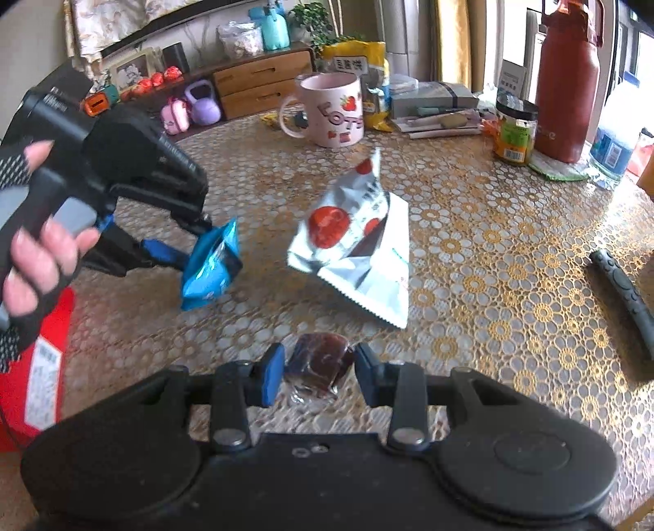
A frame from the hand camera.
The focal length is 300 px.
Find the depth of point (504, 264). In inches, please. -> Point (504, 264) has a depth from the camera of 9.8 inches.
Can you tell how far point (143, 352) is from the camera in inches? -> The depth of point (143, 352) is 9.5 inches.
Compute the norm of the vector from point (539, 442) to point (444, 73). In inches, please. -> The Euclidean distance from point (539, 442) to point (444, 73) measures 66.1 inches.
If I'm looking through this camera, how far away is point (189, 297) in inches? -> The photo places point (189, 297) at a depth of 8.0 inches.
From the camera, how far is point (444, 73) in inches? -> The depth of point (444, 73) is 47.0 inches.
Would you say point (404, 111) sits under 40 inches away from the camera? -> Yes
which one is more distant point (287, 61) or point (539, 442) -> Of the two, point (287, 61) and point (539, 442), the farther is point (287, 61).
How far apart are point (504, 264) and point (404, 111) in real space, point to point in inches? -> Taking depth into account, point (504, 264) and point (404, 111) are 12.9 inches apart.
